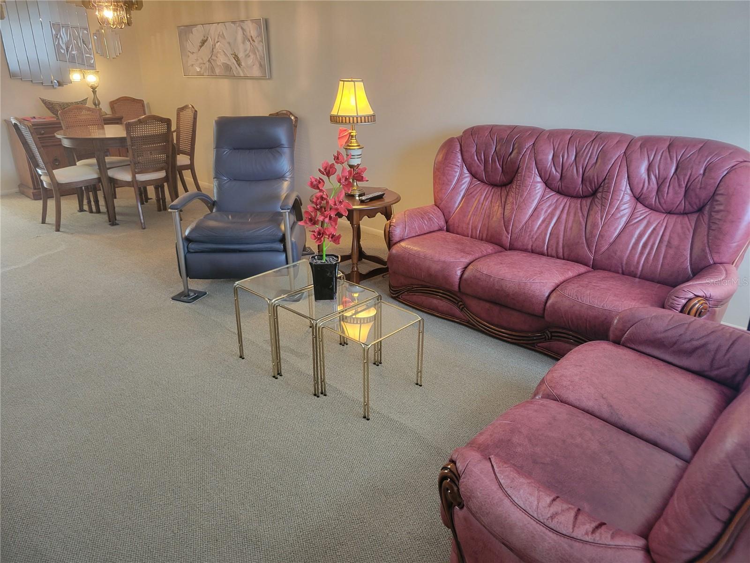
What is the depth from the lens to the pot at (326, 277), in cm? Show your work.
Edges: (324, 254), (326, 300)
Physical size across the line of sight ≈ 21.4 cm
Size in pixels = √((326 − 324)² + (300 − 254)²) = 46 px
Focal length ≈ 560 px
Depth = focal length × physical size ÷ size in pixels = 560 × 21.4 ÷ 46 = 260.5 cm
